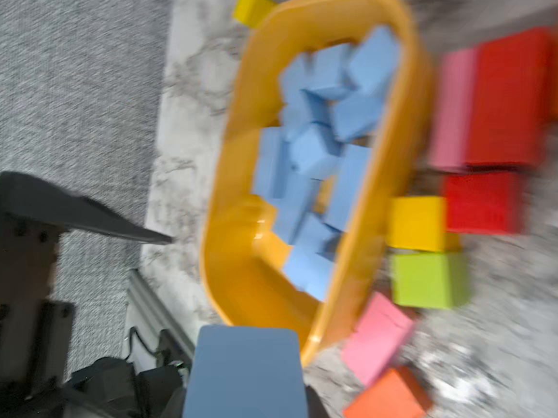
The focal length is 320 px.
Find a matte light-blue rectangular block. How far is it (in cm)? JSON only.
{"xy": [358, 111], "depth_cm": 24.0}
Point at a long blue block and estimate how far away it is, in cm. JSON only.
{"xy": [329, 85], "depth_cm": 24.7}
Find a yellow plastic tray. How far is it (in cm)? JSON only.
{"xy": [255, 300], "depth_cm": 32.6}
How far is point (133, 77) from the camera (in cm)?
66.6
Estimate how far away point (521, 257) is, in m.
0.177
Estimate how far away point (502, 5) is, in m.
0.190
